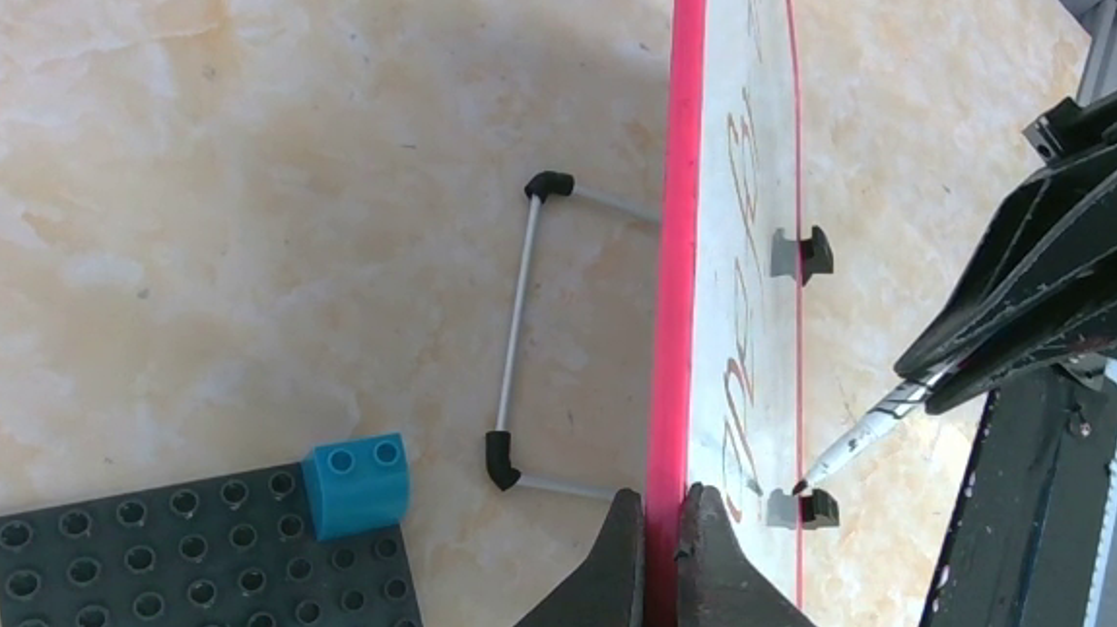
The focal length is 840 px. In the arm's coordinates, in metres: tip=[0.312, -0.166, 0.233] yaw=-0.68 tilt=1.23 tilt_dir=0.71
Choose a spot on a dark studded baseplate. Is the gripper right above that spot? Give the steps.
Dark studded baseplate: at (171, 569)
Going straight down, the gripper lands at: (419, 597)
Offset right in the picture ≈ -0.088 m
Offset up in the picture ≈ 0.004 m
Picture right, in the arm's axes = (cos(yaw), sin(yaw)) = (cos(-0.68), sin(-0.68)) = (0.778, -0.629)
Picture up, in the arm's axes = (-sin(yaw), cos(yaw)) = (0.629, 0.778)
Move = offset right × picture right + offset up × picture up = -0.088 × (0.778, -0.629) + 0.004 × (0.629, 0.778) = (-0.066, 0.058) m
Target = tip + move = (0.312, -0.166) + (-0.066, 0.058) = (0.246, -0.108) m
Distance to move = √((-0.066)² + 0.058²) = 0.088 m
Lined up (within 0.02 m)? 0.088 ≥ 0.02, so no
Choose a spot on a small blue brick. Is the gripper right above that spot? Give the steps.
Small blue brick: at (354, 468)
Going straight down, the gripper lands at: (419, 597)
Offset right in the picture ≈ -0.036 m
Offset up in the picture ≈ 0.039 m
Picture right, in the arm's axes = (cos(yaw), sin(yaw)) = (cos(-0.68), sin(-0.68)) = (0.778, -0.629)
Picture up, in the arm's axes = (-sin(yaw), cos(yaw)) = (0.629, 0.778)
Move = offset right × picture right + offset up × picture up = -0.036 × (0.778, -0.629) + 0.039 × (0.629, 0.778) = (-0.003, 0.053) m
Target = tip + move = (0.312, -0.166) + (-0.003, 0.053) = (0.309, -0.113) m
Distance to move = √((-0.003)² + 0.053²) = 0.053 m
Lined up (within 0.02 m)? 0.053 ≥ 0.02, so no
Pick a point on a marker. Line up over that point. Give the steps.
Marker: at (904, 398)
Going straight down, the gripper lands at: (419, 597)
Offset right in the picture ≈ 0.129 m
Offset up in the picture ≈ 0.061 m
Picture right, in the arm's axes = (cos(yaw), sin(yaw)) = (cos(-0.68), sin(-0.68)) = (0.778, -0.629)
Picture up, in the arm's axes = (-sin(yaw), cos(yaw)) = (0.629, 0.778)
Move = offset right × picture right + offset up × picture up = 0.129 × (0.778, -0.629) + 0.061 × (0.629, 0.778) = (0.139, -0.034) m
Target = tip + move = (0.312, -0.166) + (0.139, -0.034) = (0.451, -0.200) m
Distance to move = √(0.139² + (-0.034)²) = 0.143 m
Lined up before the move (within 0.02 m)? 0.143 ≥ 0.02, so no
